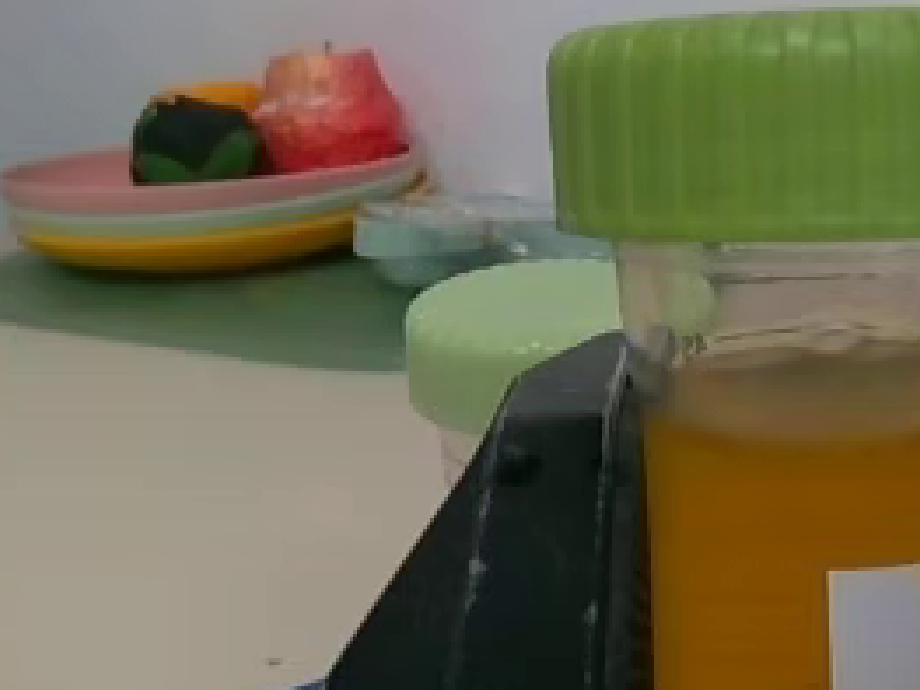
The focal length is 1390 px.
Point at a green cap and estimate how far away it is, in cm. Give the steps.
Pixel: (764, 124)
Edges: (829, 12), (829, 239)
Size in pixels = 239 - 12 = 227 px
Actual size: about 1.2 cm
Depth = focal length * actual size / size in pixels = 1390 * 1.2 / 227 = 7.3 cm
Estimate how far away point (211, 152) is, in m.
0.665
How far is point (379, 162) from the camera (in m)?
0.682
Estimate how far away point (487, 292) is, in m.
0.166
